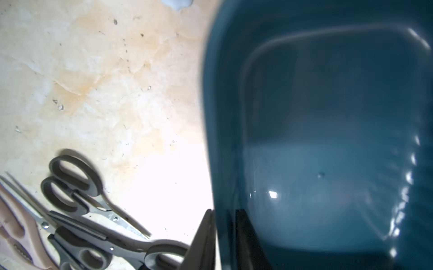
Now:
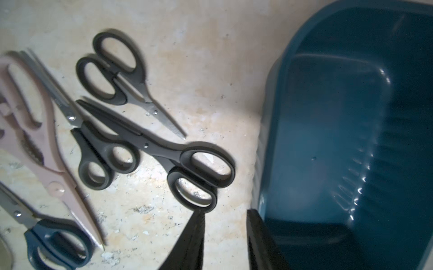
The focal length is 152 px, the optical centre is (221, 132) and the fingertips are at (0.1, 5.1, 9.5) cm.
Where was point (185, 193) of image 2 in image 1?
out of view
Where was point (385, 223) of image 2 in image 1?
out of view
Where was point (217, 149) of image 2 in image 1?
[183, 246]
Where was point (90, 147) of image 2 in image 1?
[65, 251]
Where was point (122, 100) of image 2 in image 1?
[83, 211]
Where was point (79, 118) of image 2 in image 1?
[52, 226]
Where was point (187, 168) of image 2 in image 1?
[152, 269]
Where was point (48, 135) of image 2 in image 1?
[32, 240]
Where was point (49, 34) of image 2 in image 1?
[18, 159]
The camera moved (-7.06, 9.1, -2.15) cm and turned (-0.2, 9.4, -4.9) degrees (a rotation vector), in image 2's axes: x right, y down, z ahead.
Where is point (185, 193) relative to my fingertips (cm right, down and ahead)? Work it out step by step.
In image 1: out of view, so can't triangulate
Estimated depth ≈ 18.3 cm
Right of the camera ≈ -4.3 cm
Down from the camera ≈ 7.0 cm
From the fingertips = (right, down, depth) - fingertips = (-4.3, 7.0, 18.3) - (0.1, 5.1, 9.5) = (-4.4, 1.9, 8.8) cm
If I closed now, would that point be between the fingertips? no
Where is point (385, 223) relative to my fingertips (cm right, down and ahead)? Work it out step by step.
In image 1: out of view, so can't triangulate
Estimated depth ≈ 16.6 cm
Right of the camera ≈ 18.0 cm
Down from the camera ≈ 9.4 cm
From the fingertips = (right, down, depth) - fingertips = (18.0, 9.4, 16.6) - (0.1, 5.1, 9.5) = (17.9, 4.3, 7.1) cm
If I closed now, would that point be between the fingertips? no
